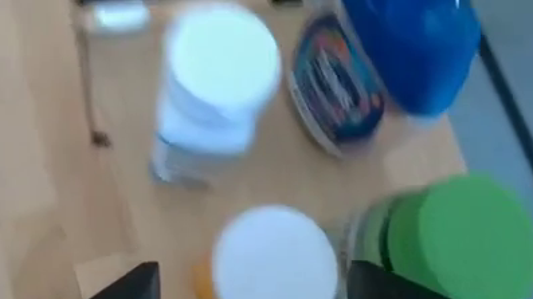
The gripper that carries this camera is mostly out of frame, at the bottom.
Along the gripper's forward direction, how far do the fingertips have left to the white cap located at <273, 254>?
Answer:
Something like 0.037 metres.
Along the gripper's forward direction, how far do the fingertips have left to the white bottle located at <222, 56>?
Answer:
Something like 0.053 metres.
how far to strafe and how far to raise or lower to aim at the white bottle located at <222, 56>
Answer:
0.007 metres left and 0.053 metres up.
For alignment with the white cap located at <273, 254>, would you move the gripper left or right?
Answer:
That's right.
